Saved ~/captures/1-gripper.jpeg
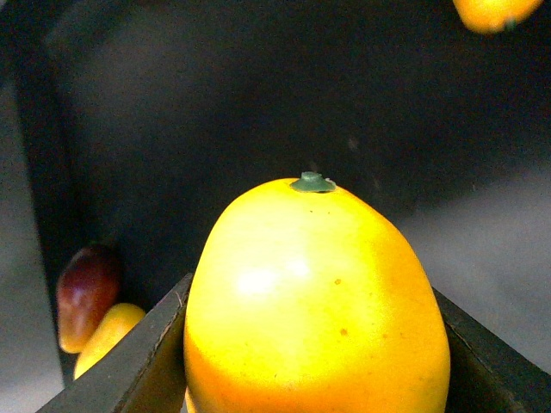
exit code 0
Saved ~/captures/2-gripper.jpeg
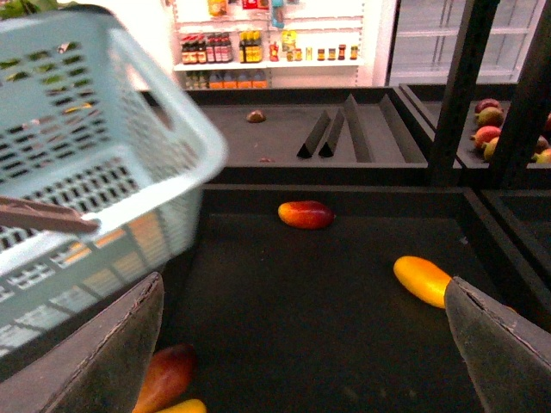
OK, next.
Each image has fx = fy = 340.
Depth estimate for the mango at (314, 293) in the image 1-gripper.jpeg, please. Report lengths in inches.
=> Its depth is about 2.6 in.
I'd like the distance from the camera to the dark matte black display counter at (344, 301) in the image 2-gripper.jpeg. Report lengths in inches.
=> I'd say 23.9 in.
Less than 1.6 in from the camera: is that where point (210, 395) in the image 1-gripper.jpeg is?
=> No.
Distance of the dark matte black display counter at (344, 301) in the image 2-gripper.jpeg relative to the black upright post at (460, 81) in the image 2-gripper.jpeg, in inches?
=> About 18.8 in, straight-line.
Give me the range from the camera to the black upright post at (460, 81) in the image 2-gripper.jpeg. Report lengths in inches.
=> About 26.0 in from the camera.
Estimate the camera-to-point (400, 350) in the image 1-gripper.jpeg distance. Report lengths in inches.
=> 2.5 in.
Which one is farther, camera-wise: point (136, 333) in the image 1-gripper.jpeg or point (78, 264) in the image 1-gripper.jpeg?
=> Point (78, 264) in the image 1-gripper.jpeg, I'd say.
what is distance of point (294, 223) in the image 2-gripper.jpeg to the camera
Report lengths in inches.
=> The depth is 30.0 in.
